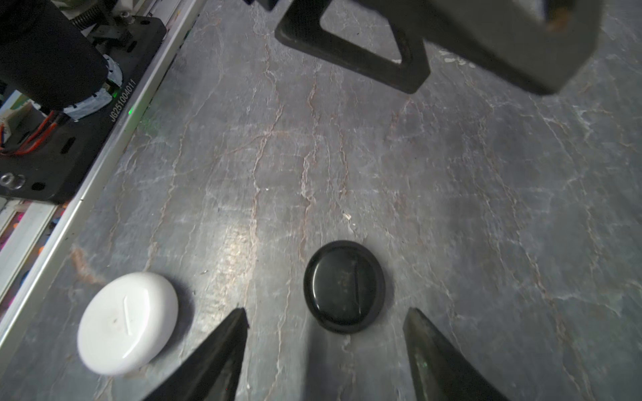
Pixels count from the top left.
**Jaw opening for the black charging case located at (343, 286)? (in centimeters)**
4.8 centimeters

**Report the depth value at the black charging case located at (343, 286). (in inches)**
5.0 inches

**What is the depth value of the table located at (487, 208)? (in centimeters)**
16.5 centimeters

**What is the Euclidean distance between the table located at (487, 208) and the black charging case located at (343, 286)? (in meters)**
0.120 meters

